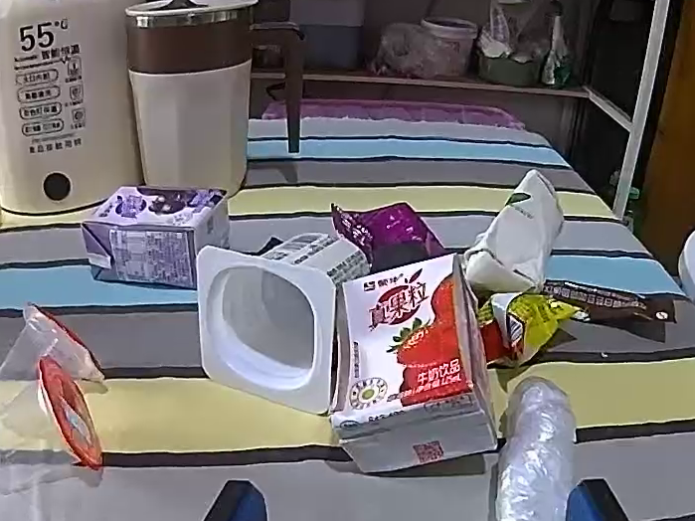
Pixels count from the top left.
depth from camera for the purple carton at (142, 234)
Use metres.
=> 0.293 m.
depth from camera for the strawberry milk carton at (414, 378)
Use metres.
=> 0.208 m.
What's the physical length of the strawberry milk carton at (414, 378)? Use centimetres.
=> It comes to about 7.8 cm.
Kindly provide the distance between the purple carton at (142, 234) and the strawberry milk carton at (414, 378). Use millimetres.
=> Around 179 mm.
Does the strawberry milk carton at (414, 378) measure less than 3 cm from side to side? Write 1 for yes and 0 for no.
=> 0
